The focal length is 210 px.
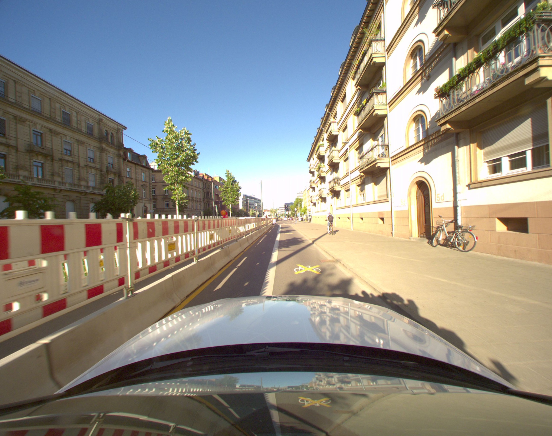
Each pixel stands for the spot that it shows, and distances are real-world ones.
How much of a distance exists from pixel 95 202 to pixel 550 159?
4385 centimetres

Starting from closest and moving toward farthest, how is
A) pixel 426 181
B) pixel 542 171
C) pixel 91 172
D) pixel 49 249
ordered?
pixel 49 249 → pixel 542 171 → pixel 426 181 → pixel 91 172

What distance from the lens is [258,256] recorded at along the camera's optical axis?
835 cm

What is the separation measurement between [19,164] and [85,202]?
8173 millimetres

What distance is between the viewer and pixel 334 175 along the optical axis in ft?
85.1

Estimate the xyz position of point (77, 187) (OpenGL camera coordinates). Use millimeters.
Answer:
(-28066, 3984, -28697)

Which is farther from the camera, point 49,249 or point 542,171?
point 542,171

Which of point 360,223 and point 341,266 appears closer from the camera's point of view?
point 341,266

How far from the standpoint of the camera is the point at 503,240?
617cm

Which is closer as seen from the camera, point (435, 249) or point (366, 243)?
point (435, 249)

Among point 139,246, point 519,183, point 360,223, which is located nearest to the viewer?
point 139,246

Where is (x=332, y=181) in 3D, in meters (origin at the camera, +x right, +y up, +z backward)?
(6.11, 4.03, -23.78)

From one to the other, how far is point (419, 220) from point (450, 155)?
3.57 metres

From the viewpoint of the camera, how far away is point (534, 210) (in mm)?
5362

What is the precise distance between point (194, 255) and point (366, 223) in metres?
14.7

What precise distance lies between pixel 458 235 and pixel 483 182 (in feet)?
6.53

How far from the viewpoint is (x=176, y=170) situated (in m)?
9.84

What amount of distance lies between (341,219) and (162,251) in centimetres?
2213

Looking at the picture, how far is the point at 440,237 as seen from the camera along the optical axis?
7.93 m

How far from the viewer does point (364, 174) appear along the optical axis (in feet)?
49.3

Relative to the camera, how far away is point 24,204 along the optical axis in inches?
907

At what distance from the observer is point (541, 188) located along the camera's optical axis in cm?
524

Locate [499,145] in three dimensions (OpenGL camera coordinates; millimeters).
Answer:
(6784, 2164, -6388)
